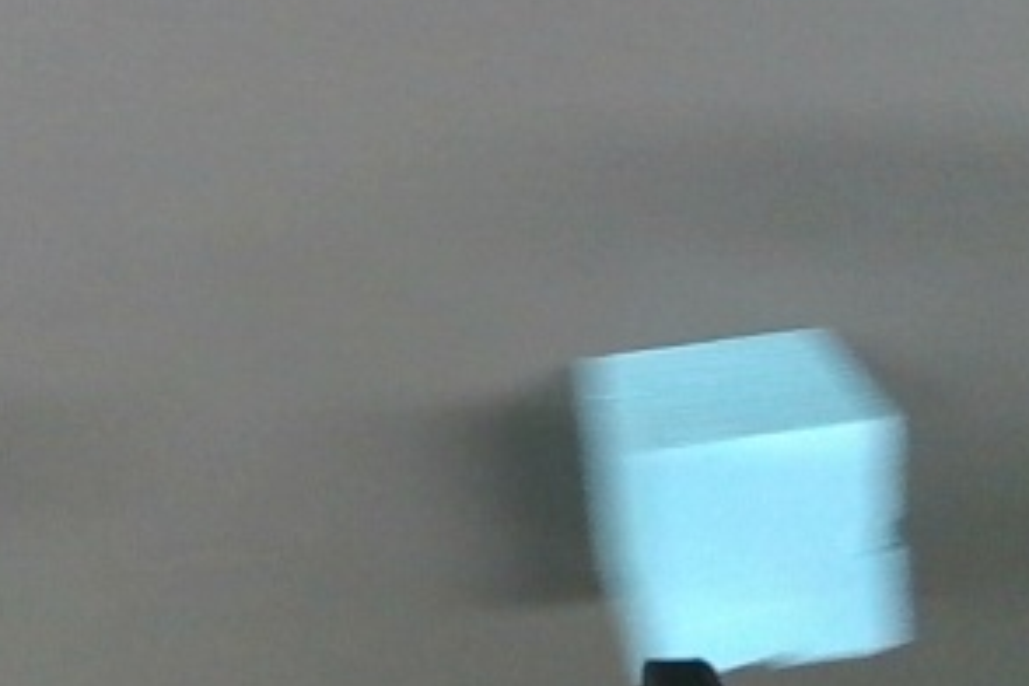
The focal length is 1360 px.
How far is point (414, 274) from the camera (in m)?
0.365
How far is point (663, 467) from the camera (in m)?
0.305
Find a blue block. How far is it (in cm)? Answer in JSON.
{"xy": [740, 460], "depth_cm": 30.3}
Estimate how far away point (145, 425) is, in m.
0.380
